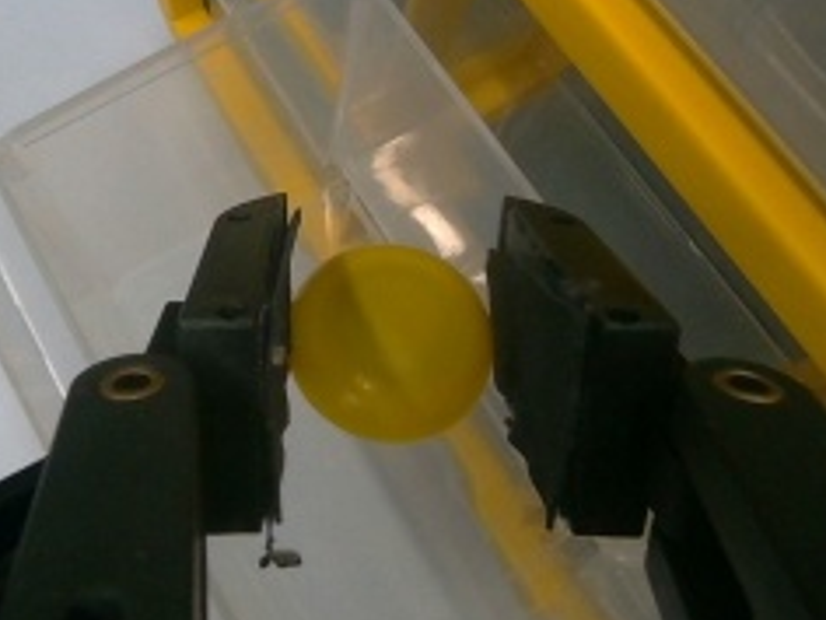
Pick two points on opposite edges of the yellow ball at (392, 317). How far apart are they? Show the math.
Real size ≈ 2.2 cm
Edge pixels: (392, 246), (392, 439)
Size in pixels = 439 - 246 = 193 px
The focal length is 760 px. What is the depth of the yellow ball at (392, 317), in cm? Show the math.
Distance = focal length · real size / size in pixels = 760 · 2.2 / 193 = 8.7 cm
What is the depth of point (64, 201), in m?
0.116
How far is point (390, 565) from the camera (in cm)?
27.6
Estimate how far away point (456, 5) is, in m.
0.166
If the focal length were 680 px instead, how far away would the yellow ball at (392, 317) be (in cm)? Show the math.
Distance = focal length · real size / size in pixels = 680 · 2.2 / 193 = 7.8 cm
